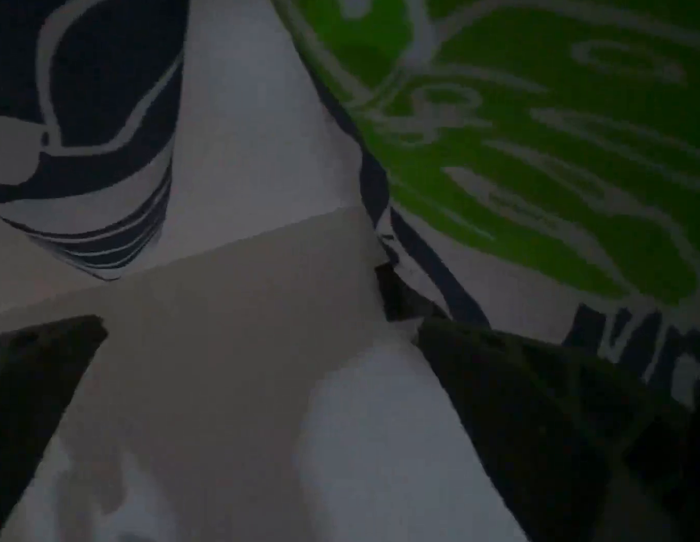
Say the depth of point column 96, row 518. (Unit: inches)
17.0 in
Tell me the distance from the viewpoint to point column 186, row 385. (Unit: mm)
486 mm
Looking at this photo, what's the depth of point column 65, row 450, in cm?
46.2 cm
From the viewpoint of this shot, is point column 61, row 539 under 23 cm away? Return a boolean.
false
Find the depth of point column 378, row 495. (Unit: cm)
43.0 cm
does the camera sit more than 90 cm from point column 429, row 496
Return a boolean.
false
